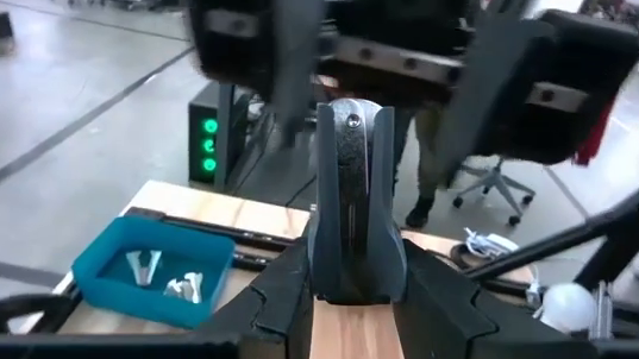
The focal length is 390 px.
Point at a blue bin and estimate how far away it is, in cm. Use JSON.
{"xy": [196, 251], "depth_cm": 59.5}
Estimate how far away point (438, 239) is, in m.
0.77
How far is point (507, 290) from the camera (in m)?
0.67
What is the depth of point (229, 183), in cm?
210.4
